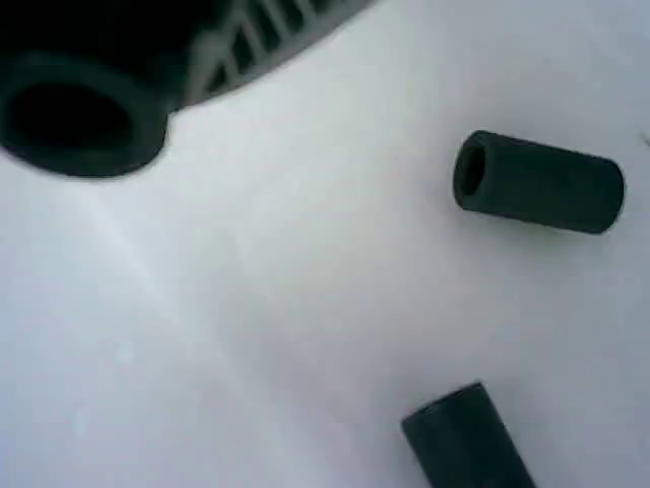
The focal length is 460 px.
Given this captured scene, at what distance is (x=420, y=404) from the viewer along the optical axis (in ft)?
0.353

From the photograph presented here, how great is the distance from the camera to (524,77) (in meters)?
0.137

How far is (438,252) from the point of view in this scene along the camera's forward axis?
0.117 meters

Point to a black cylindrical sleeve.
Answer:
[81, 116]

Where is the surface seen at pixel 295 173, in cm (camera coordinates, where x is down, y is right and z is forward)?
(-1.5, -0.6, 10.9)

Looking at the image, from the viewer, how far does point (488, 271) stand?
12.0 centimetres

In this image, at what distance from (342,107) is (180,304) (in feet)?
0.202

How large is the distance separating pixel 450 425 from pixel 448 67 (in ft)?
0.304

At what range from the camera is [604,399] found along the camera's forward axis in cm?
12.4

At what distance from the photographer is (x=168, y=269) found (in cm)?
9.7

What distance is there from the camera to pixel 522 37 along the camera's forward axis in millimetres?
139

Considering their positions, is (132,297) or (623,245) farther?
(623,245)

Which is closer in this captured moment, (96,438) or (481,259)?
(96,438)

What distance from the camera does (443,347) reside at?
11.3cm

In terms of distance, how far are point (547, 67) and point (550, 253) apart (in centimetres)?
5.7

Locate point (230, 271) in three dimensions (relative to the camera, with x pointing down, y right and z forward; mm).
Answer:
(8, -19, 101)

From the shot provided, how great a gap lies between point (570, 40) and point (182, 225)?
0.431 ft
